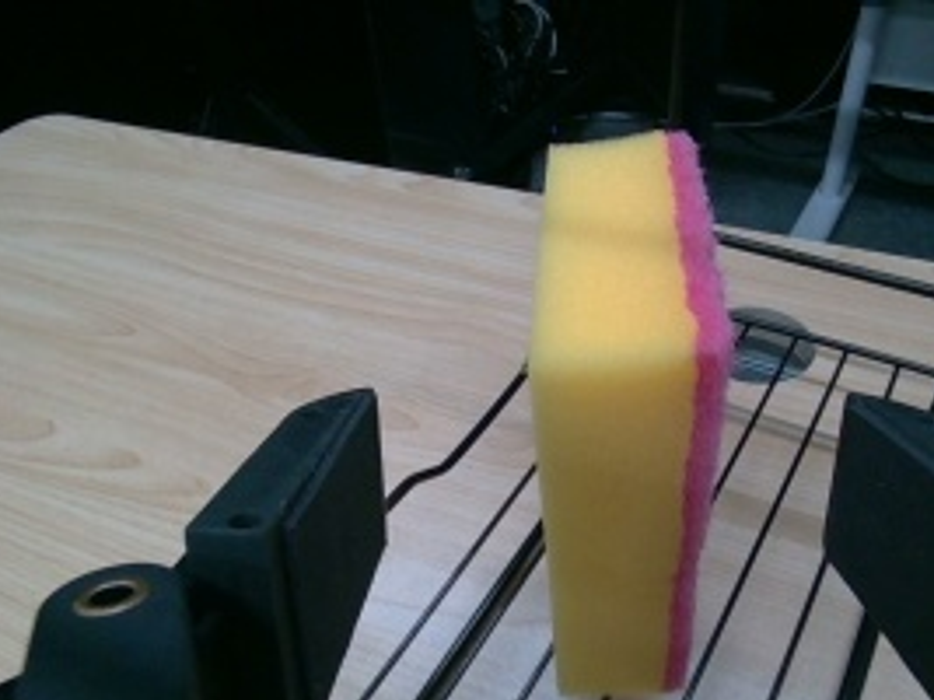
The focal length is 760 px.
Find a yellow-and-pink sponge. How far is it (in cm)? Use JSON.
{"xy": [631, 341], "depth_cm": 10.9}
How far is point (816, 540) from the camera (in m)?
0.251
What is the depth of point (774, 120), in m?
1.795
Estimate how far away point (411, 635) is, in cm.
23.0
